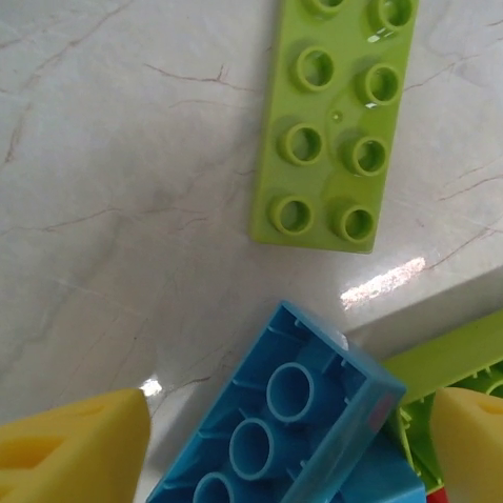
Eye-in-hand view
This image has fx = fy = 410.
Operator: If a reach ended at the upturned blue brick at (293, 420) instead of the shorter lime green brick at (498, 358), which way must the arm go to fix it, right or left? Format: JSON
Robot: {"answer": "right"}
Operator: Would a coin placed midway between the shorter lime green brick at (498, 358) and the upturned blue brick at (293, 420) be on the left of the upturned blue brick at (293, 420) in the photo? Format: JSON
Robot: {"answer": "no"}
